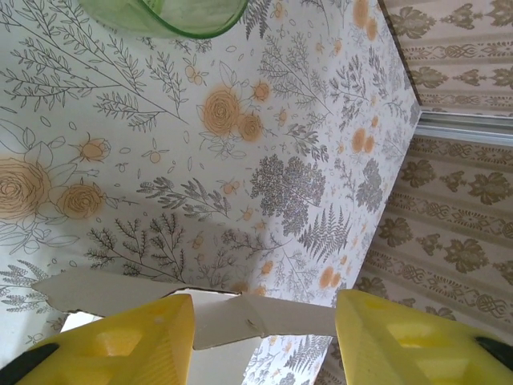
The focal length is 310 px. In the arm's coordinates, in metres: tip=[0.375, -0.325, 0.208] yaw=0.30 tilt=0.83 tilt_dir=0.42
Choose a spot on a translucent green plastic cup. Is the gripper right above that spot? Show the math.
Translucent green plastic cup: pixel (195, 19)
Going straight down, the gripper lands at: (61, 180)
Error right in the picture: about 0.068 m
Error up in the picture: about 0.095 m
Picture right, in the arm's axes = (cos(yaw), sin(yaw)) = (cos(0.30), sin(0.30)) = (0.955, 0.296)
Picture up, in the arm's axes = (-sin(yaw), cos(yaw)) = (-0.296, 0.955)
Move = error right * picture right + error up * picture up = 0.068 * (0.955, 0.296) + 0.095 * (-0.296, 0.955) = (0.037, 0.111) m
Target = tip + move = (0.375, -0.325) + (0.037, 0.111) = (0.412, -0.214) m
Length of the move = sqrt(0.037^2 + 0.111^2) = 0.117 m
Lined up (within 0.02 m)? 0.117 >= 0.02, so no
